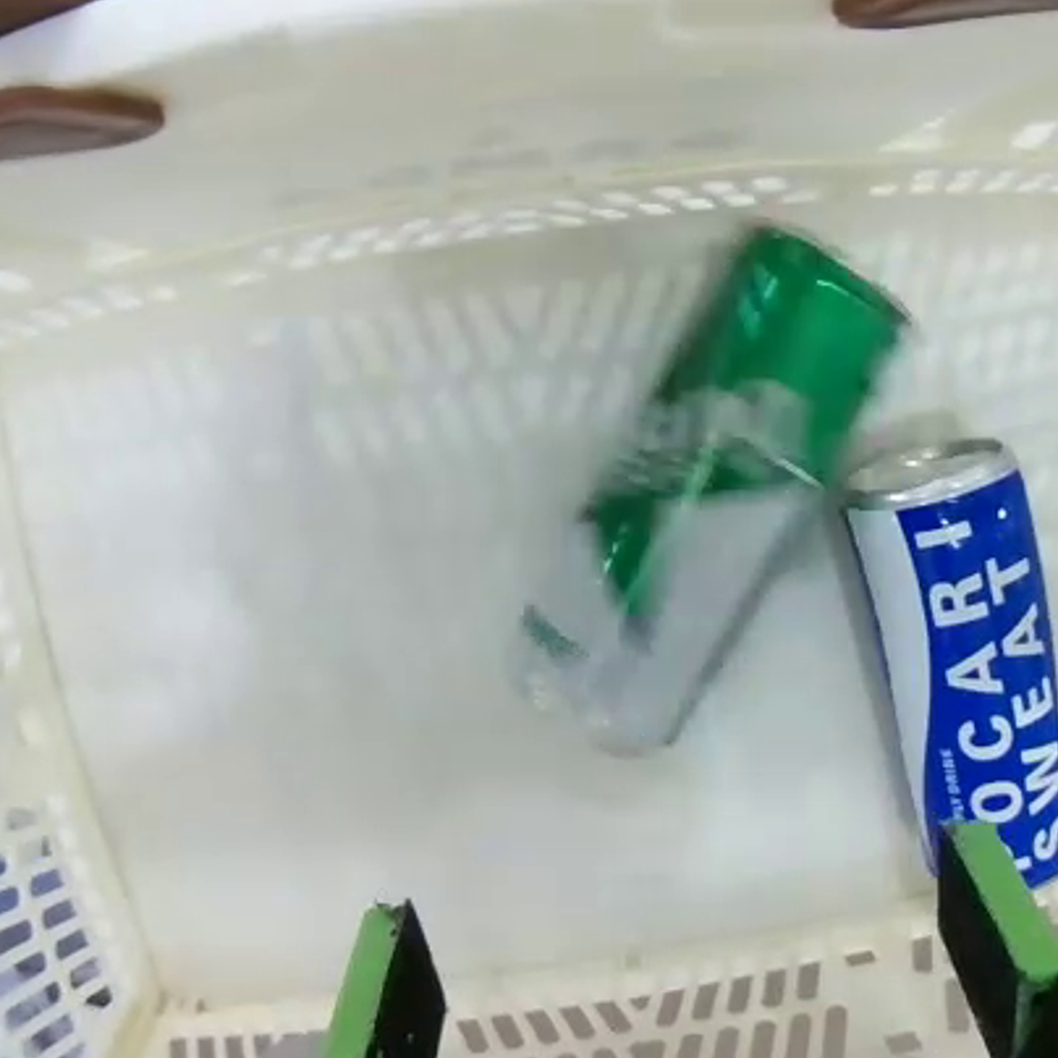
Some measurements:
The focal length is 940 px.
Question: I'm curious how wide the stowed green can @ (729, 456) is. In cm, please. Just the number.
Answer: 5.3

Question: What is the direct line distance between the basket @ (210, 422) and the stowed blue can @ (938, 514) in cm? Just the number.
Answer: 20.4

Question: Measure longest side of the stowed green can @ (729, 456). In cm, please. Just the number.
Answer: 14.6

